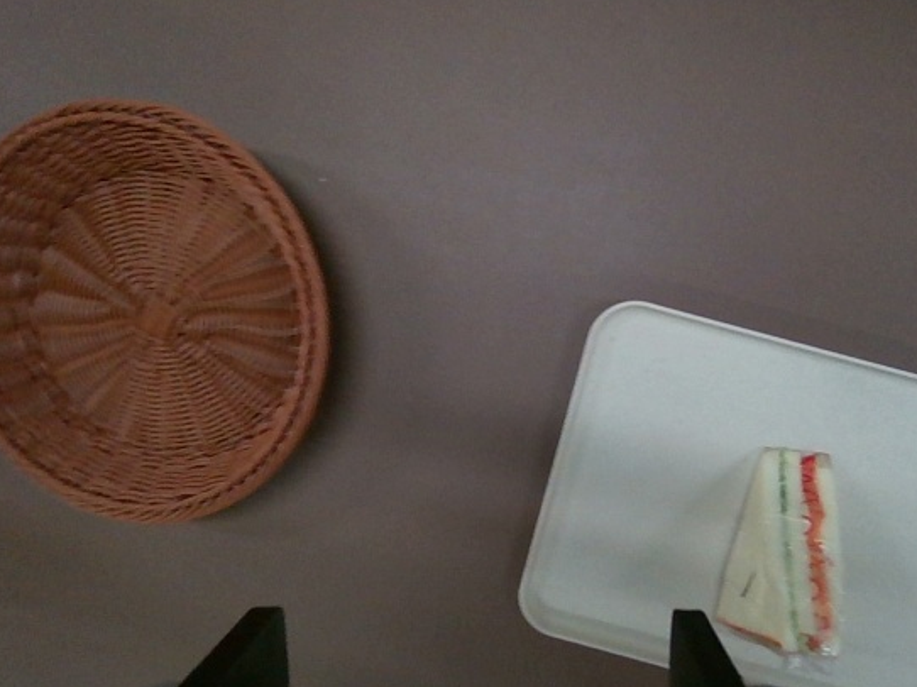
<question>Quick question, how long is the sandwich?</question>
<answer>Approximately 5.4 inches</answer>
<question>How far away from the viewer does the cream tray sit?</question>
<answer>Approximately 19.3 inches</answer>
